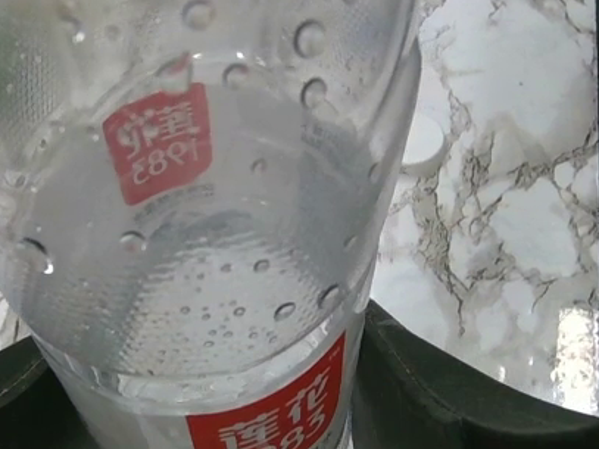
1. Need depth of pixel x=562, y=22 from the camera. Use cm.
Somewhere near 38.0cm.
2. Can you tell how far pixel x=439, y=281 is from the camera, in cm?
Depth: 29.8cm.
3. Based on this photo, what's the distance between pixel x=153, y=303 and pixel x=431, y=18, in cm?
It's about 37.8cm.
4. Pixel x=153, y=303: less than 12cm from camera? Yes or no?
Yes.
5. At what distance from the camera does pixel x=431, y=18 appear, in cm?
The camera is 40.2cm from pixel x=431, y=18.
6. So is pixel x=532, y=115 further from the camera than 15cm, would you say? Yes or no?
Yes.
